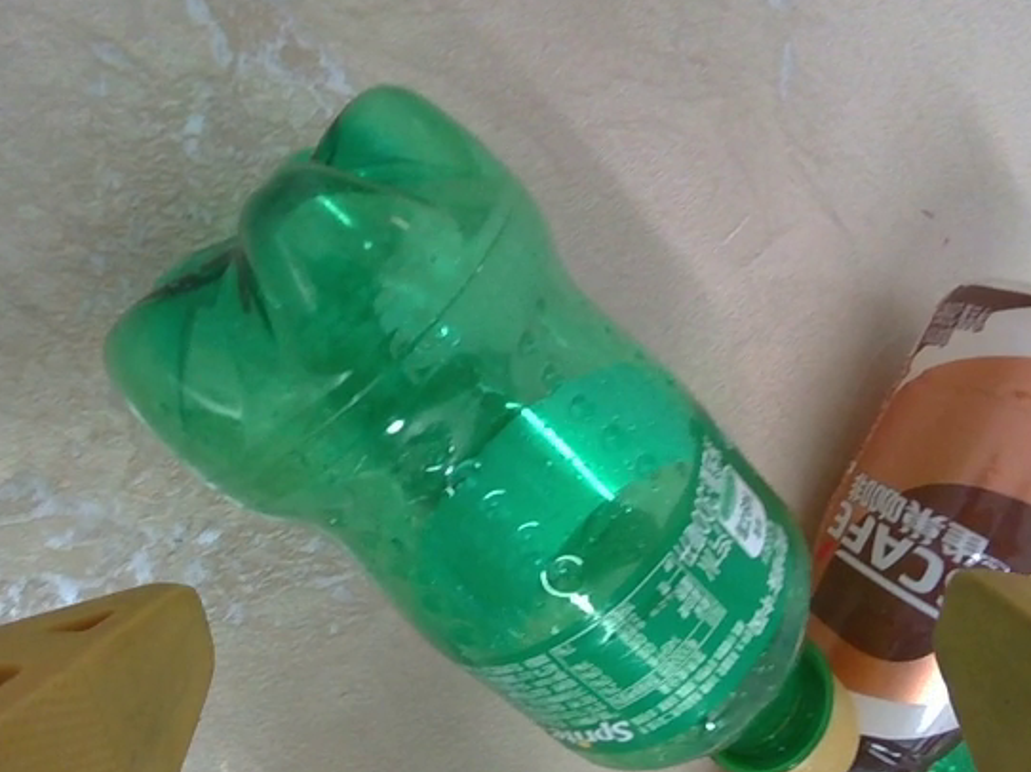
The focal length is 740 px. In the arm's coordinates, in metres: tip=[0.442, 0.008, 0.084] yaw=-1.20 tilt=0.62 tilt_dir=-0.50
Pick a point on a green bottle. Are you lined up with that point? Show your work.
Green bottle: at (474, 497)
Spot straight below the gripper: (539, 588)
Error right in the picture: about -0.008 m
Error up in the picture: about 0.014 m
Picture right, in the arm's axes = (cos(yaw), sin(yaw)) = (cos(-1.20), sin(-1.20)) = (0.362, -0.932)
Picture up, in the arm's axes = (-sin(yaw), cos(yaw)) = (0.932, 0.362)
Move = error right * picture right + error up * picture up = -0.008 * (0.362, -0.932) + 0.014 * (0.932, 0.362) = (0.010, 0.013) m
Goal = tip + move = (0.442, 0.008) + (0.010, 0.013) = (0.452, 0.021) m
Distance to move = sqrt(0.010^2 + 0.013^2) = 0.016 m
Lined up (within 0.02 m)? 0.016 < 0.02, so yes
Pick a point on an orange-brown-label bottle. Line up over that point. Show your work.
Orange-brown-label bottle: at (986, 497)
Spot straight below the gripper: (539, 588)
Error right in the picture: about 0.112 m
Error up in the picture: about -0.004 m
Picture right, in the arm's axes = (cos(yaw), sin(yaw)) = (cos(-1.20), sin(-1.20)) = (0.362, -0.932)
Picture up, in the arm's axes = (-sin(yaw), cos(yaw)) = (0.932, 0.362)
Move = error right * picture right + error up * picture up = 0.112 * (0.362, -0.932) + (-0.004) * (0.932, 0.362) = (0.037, -0.106) m
Goal = tip + move = (0.442, 0.008) + (0.037, -0.106) = (0.479, -0.098) m
Distance to move = sqrt(0.037^2 + (-0.106)^2) = 0.112 m
Lined up already (within 0.02 m)? 0.112 >= 0.02, so no
